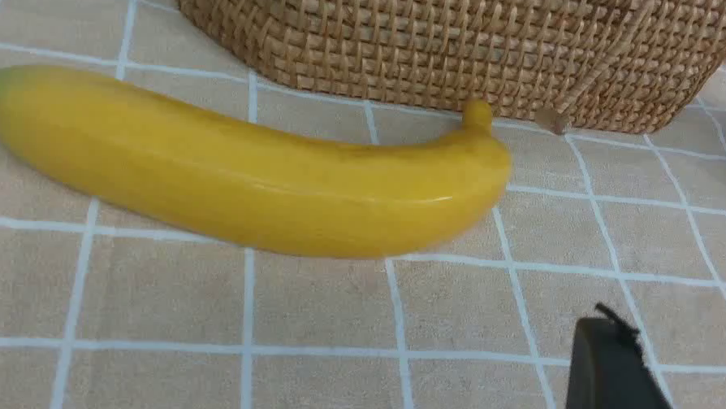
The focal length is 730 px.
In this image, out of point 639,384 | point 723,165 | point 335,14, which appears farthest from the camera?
point 723,165

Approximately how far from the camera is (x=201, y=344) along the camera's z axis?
211 millimetres

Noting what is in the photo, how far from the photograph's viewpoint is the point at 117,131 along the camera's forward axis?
0.21 metres

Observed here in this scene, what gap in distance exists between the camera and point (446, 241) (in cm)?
26.6

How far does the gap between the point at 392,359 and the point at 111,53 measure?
157mm

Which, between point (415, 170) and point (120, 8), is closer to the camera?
point (415, 170)

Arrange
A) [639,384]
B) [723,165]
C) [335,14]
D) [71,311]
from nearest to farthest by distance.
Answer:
[639,384] → [71,311] → [335,14] → [723,165]

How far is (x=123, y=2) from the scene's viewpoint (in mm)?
304

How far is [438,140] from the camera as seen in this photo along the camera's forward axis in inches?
10.54

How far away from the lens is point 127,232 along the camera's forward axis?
230 millimetres

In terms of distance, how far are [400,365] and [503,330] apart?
42 mm

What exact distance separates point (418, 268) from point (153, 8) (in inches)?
6.18

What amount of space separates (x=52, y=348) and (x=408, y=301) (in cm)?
10.6

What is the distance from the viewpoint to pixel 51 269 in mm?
214

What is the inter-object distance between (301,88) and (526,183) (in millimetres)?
100

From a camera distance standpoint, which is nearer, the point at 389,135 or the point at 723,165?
the point at 389,135

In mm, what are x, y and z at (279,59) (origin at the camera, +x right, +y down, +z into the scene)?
(-32, -56, 283)

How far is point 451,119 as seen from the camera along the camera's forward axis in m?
0.31

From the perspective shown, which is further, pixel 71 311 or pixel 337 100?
pixel 337 100

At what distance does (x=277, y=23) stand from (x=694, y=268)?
0.19 meters

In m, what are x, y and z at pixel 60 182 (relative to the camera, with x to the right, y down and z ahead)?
(-0.091, -0.007, 0.228)

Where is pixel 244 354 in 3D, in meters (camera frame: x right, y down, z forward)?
(-0.034, 0.043, 0.213)

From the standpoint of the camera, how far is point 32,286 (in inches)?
8.23
